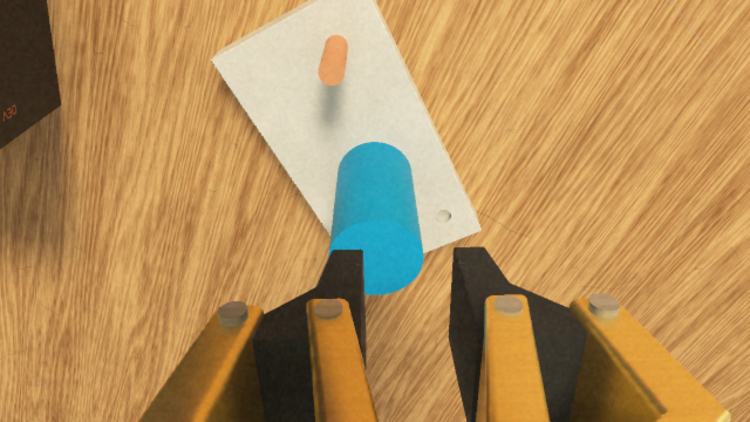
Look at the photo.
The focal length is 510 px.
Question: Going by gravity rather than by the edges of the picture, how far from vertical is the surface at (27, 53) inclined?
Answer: about 0 deg

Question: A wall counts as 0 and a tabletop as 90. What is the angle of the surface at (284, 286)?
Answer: about 90 deg

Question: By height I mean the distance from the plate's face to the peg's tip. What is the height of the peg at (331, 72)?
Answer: about 0.03 meters

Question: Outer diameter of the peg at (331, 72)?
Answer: about 0.01 meters

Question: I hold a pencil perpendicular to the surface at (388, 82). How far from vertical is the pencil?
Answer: about 0 deg

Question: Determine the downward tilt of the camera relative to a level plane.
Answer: about 57 deg

